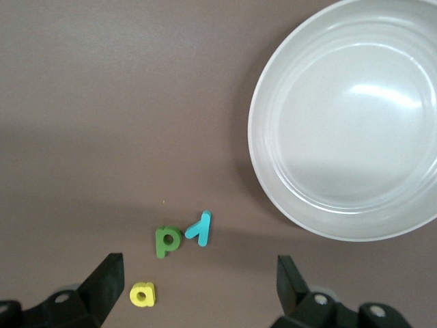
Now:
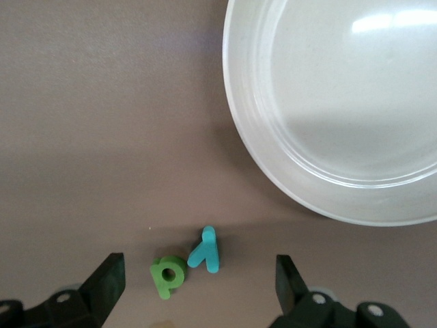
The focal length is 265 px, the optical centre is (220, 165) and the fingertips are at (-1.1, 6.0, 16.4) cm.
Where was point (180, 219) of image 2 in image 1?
[188, 200]
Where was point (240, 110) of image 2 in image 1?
[255, 151]
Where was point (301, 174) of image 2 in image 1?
[291, 197]
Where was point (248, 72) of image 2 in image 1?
[264, 119]
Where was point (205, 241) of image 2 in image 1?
[202, 220]
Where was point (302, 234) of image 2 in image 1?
[274, 232]
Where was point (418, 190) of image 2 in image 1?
[371, 218]
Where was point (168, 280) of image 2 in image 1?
[167, 244]
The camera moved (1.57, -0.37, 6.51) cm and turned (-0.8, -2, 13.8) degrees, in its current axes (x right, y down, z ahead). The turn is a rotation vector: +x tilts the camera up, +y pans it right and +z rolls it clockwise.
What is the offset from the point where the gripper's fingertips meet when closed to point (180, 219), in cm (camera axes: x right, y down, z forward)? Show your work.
Match in image 1: (188, 200)
Lens distortion: small
With the camera's turn undone = (188, 200) rotated by (0.8, 2, -13.8) degrees = (206, 202)
Shift in x = 206 - 180 = 26 px
Pixels from centre = 206 - 220 = -14 px
Depth = (focal length · move right - pixels from centre · move ahead) / shift = (265 · 1.57 - (-14) · 6.51) / 26 = (416.05 - (-91.14)) / 26 = 507.19 / 26 = 19.5 cm
Right of the camera = (x - centre x) · depth / focal length = (180 - 220) · 19.5 / 265 = -2.9 cm
Down from the camera = (y - centre y) · depth / focal length = (219 - 165) · 19.5 / 265 = 4.0 cm
Offset = (right, down, depth) - fingertips = (-2.9, 4.0, 19.5) - (-1.1, 6.0, 16.4) = (-1.8, -2.0, 3.1) cm
Between the fingers? no
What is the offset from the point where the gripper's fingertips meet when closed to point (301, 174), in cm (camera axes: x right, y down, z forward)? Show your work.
Match in image 1: (291, 197)
Lens distortion: small
With the camera's turn undone = (291, 197) rotated by (0.8, 2, -13.8) degrees = (306, 174)
Shift in x = 306 - 301 = 5 px, too small to triangulate
Depth by eye ≈ 16.6 cm
Right of the camera = (x - centre x) · depth / focal length = (301 - 220) · 16.6 / 265 = 5.1 cm
Down from the camera = (y - centre y) · depth / focal length = (174 - 165) · 16.6 / 265 = 0.6 cm
Offset = (right, down, depth) - fingertips = (5.1, 0.6, 16.6) - (-1.1, 6.0, 16.4) = (6.2, -5.4, 0.2) cm
Between the fingers? no
